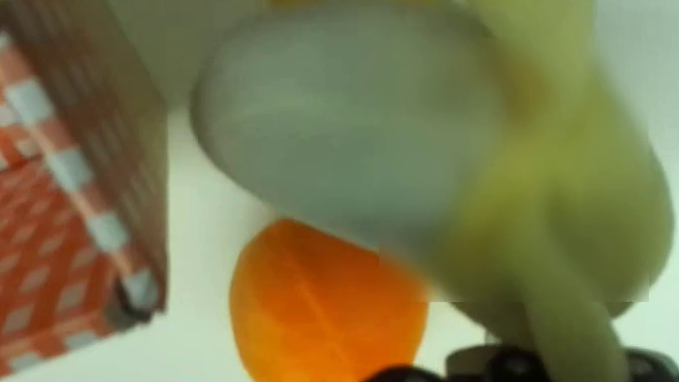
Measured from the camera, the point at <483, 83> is 0.129m away.
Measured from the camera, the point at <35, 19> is 0.118m away.
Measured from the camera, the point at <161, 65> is 0.203m away.
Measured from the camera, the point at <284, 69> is 0.123m away.
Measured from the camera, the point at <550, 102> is 0.130m away.
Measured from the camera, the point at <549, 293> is 0.118m away.
